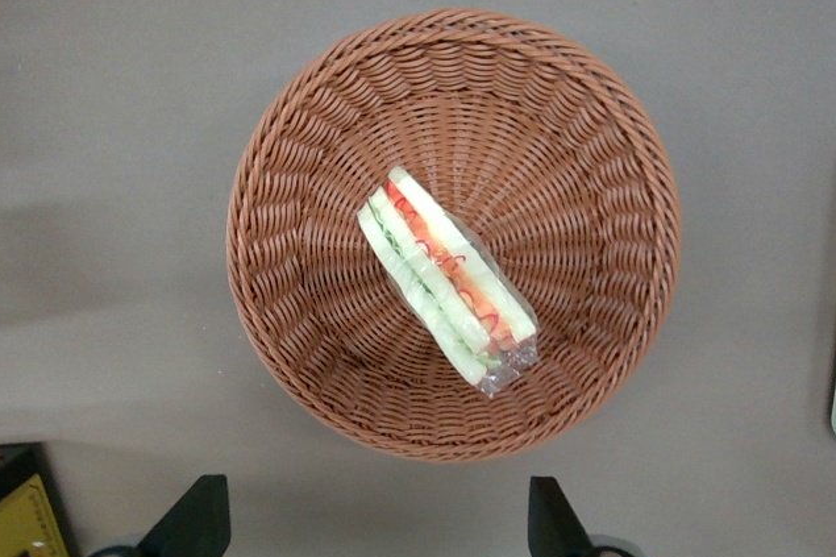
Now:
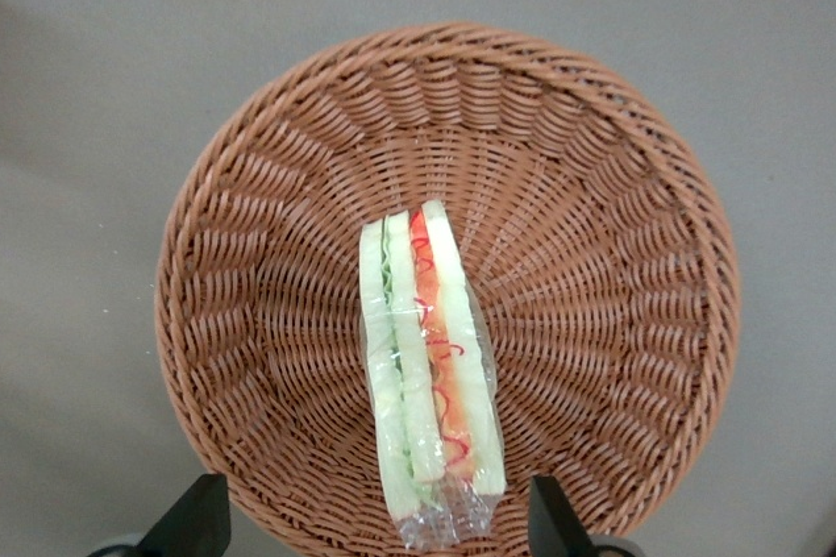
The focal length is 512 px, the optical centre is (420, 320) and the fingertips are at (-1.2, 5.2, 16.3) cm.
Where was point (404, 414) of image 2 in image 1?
[446, 316]
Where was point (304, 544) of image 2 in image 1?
[438, 453]
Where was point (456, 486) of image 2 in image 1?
[502, 343]
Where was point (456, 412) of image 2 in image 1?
[478, 297]
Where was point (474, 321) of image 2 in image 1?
[463, 234]
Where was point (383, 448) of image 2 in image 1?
[444, 345]
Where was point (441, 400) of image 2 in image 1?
[467, 296]
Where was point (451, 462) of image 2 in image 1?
[491, 330]
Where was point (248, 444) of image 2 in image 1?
[363, 406]
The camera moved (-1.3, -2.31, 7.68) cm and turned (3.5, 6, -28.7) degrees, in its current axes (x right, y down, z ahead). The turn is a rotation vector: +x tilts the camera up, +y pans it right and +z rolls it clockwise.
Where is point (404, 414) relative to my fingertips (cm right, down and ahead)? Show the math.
Same point in image 1: (446, 316)
Lens distortion: small
With the camera's turn undone = (446, 316) rotated by (-3.5, -6, 28.7) degrees = (386, 346)
Disparity in y = 346 − 414 = -68 px
Pixels from centre = 346 − 320 = 26 px
Depth = (focal length × move down − pixels from centre × move ahead) ÷ disparity = (512 × (-2.31) − 26 × 7.68) ÷ (-68) = (-1182.72 − 199.68) ÷ (-68) = -1382.4 ÷ (-68) = 20.3 cm
Right of the camera = (x − centre x) × depth ÷ focal length = (404 − 420) × 20.3 ÷ 512 = -0.6 cm
Down from the camera = (y − centre y) × depth ÷ focal length = (414 − 320) × 20.3 ÷ 512 = 3.7 cm
Offset = (right, down, depth) − fingertips = (-0.6, 3.7, 20.3) − (-1.2, 5.2, 16.3) = (0.6, -1.5, 4.0) cm
Between the fingers? no
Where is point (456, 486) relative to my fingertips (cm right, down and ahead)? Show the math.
Same point in image 1: (502, 343)
Lens distortion: small
With the camera's turn undone = (502, 343) rotated by (-3.5, -6, 28.7) degrees = (422, 396)
Disparity in y = 396 − 486 = -90 px
Pixels from centre = 396 − 320 = 76 px
Depth = (focal length × move down − pixels from centre × move ahead) ÷ disparity = (512 × (-2.31) − 76 × 7.68) ÷ (-90) = (-1182.72 − 583.68) ÷ (-90) = -1766.4 ÷ (-90) = 19.6 cm
Right of the camera = (x − centre x) × depth ÷ focal length = (456 − 420) × 19.6 ÷ 512 = 1.4 cm
Down from the camera = (y − centre y) × depth ÷ focal length = (486 − 320) × 19.6 ÷ 512 = 6.4 cm
Offset = (right, down, depth) − fingertips = (1.4, 6.4, 19.6) − (-1.2, 5.2, 16.3) = (2.6, 1.2, 3.3) cm
Between the fingers? no
